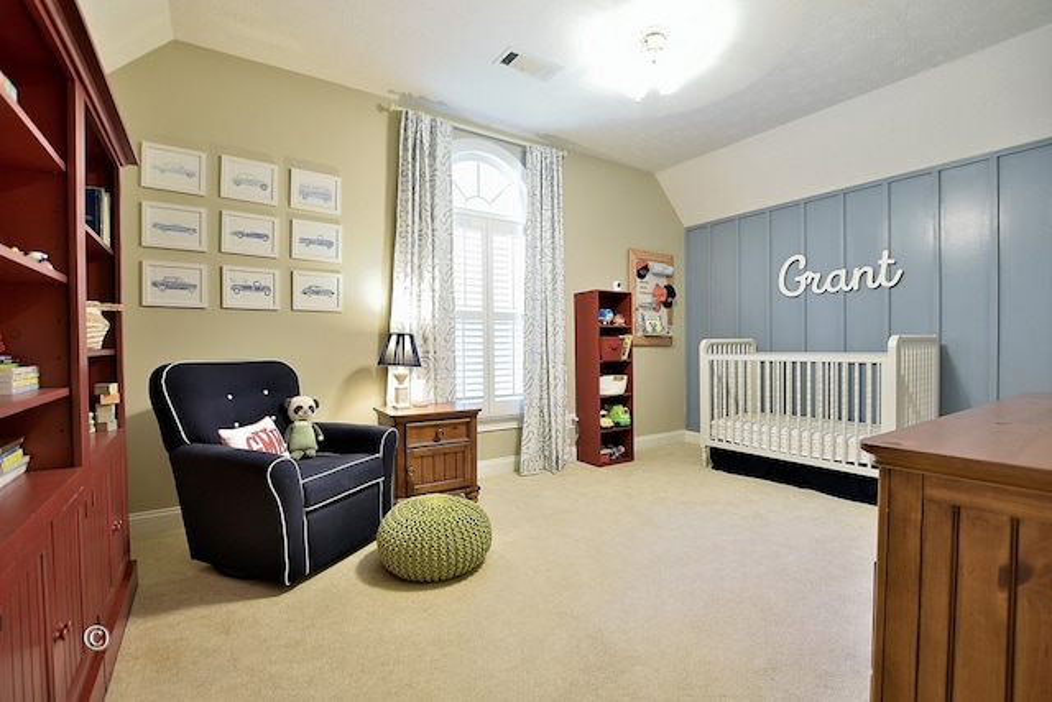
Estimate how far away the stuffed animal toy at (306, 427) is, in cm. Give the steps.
Endpoints: (298, 395), (307, 458)
Real size ≈ 33.0 cm
Apparent size = √((307 − 298)² + (458 − 395)²) = 64 px
Focal length ≈ 490 px
Distance = focal length × real size ÷ apparent size = 490 × 33.0 ÷ 64 = 252.7 cm
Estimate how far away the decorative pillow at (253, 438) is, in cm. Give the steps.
Endpoints: (219, 436), (283, 436)
Real size ≈ 30.5 cm
Apparent size = 283 − 219 = 64 px
Distance = focal length × real size ÷ apparent size = 490 × 30.5 ÷ 64 = 233.5 cm
